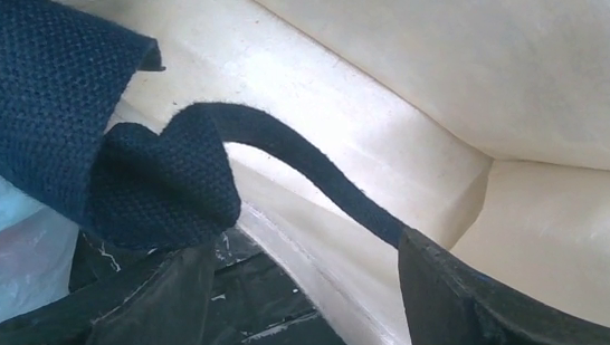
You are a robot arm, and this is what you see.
Tell me the distance from the viewpoint to the spot at (445, 298). Report lengths in inches. -> 3.9 inches.
depth from camera for the spot at (522, 139)
Report lengths in inches. -> 13.1 inches.
How much distance separates the camera from the spot at (459, 306)? Report lengths in inches. -> 3.4 inches.
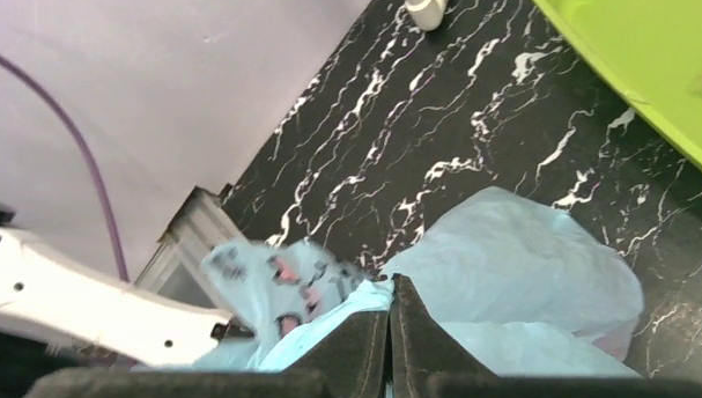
Tell me the distance from the viewpoint to the spot at (614, 117). Report lengths in inches. -> 18.3 inches.
depth from camera for the spot at (187, 238)
Report lengths in inches. -> 28.4 inches.
How much distance separates the camera from the spot at (459, 160)? Report lengths in inches. -> 21.1 inches.
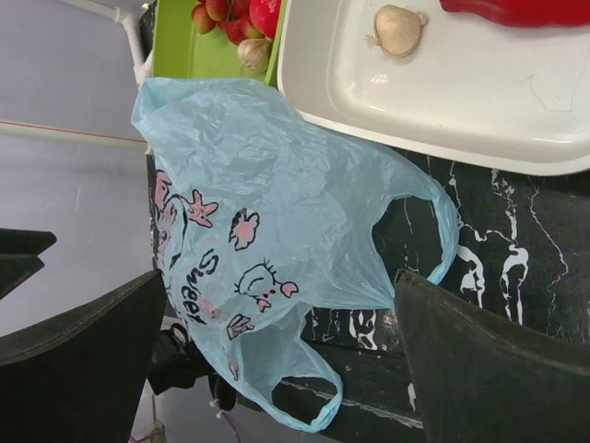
Tell me the distance from the viewpoint to the spot at (582, 210). Report lengths in inches. -> 12.5 inches.
depth from camera for the spot at (128, 183)
Report lengths in inches. -> 37.0 inches.
How much distance separates the camera from the spot at (256, 406)? Report lengths in inches. -> 24.8 inches.
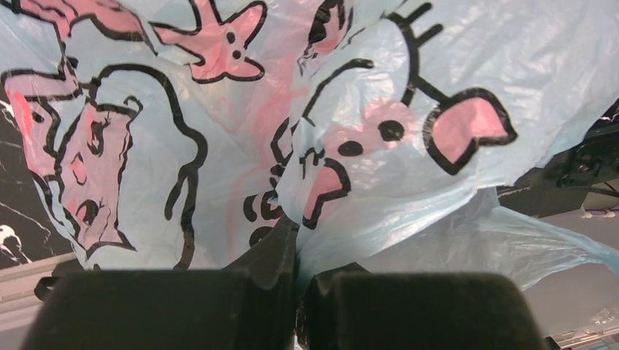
Tell me the distance from the viewpoint to the spot at (525, 211). Report lengths in inches. -> 16.4 inches.
depth from camera for the spot at (590, 271)
Report lengths in inches. -> 21.1 inches.
How much distance separates the camera from the spot at (85, 309)? Report lengths in inches. -> 1.2 inches.
